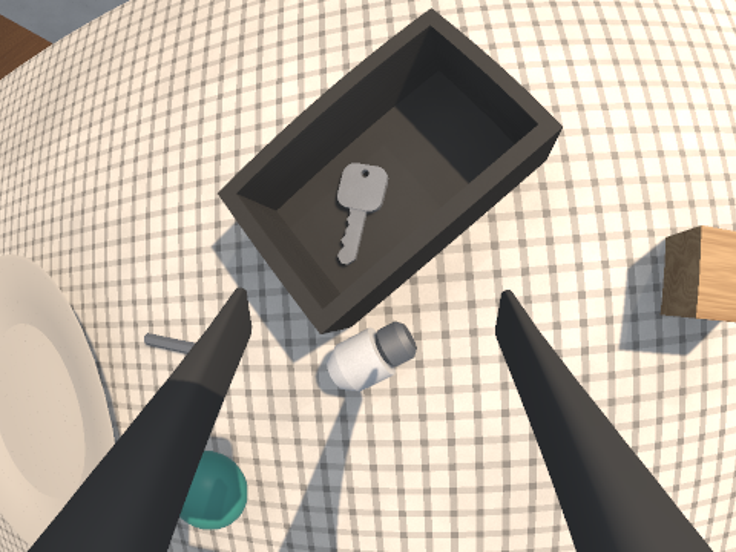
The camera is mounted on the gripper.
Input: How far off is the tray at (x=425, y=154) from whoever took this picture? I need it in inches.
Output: Approximately 7.9 inches
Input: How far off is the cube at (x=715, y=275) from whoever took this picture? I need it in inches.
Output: Approximately 5.4 inches
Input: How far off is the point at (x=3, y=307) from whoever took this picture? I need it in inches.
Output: Approximately 10.5 inches
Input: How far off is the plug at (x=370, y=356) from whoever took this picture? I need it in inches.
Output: Approximately 7.1 inches
